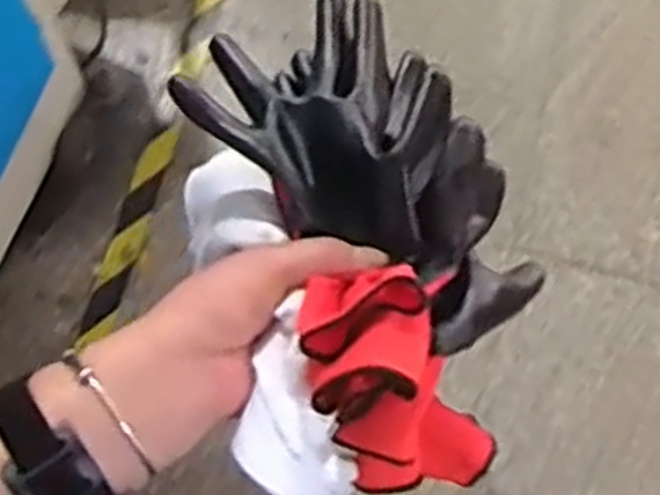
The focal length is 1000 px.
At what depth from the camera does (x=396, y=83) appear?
0.554m

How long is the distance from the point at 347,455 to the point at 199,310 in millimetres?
104

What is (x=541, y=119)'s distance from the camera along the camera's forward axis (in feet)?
5.408

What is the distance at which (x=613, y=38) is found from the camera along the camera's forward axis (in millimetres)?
1712

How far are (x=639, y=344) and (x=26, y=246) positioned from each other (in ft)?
3.110

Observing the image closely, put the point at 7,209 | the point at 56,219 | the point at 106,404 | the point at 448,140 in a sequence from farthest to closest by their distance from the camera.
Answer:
the point at 56,219 → the point at 7,209 → the point at 448,140 → the point at 106,404

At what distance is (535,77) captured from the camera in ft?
5.395

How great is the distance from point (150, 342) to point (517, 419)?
112.4 cm

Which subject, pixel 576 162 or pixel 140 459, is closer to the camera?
pixel 140 459

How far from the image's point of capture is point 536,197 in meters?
1.616

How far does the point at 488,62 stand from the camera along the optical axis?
163.3 cm

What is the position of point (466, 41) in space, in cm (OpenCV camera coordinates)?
(23.0, -34.6, 167.0)

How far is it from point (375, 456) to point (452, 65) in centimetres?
124.5

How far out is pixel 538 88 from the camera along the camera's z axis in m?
1.646

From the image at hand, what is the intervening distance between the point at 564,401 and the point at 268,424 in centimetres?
109.5

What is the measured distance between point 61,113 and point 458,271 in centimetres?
111.1

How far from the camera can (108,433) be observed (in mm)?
462

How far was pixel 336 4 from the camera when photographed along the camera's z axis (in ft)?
1.778

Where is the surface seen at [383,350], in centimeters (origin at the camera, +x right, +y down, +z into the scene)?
(2.4, 4.7, 45.4)

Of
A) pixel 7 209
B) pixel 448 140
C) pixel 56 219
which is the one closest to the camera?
pixel 448 140

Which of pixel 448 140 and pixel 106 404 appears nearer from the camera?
pixel 106 404

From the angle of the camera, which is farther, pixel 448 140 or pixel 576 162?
pixel 576 162

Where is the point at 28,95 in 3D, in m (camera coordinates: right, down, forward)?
(-0.399, -0.202, 1.322)
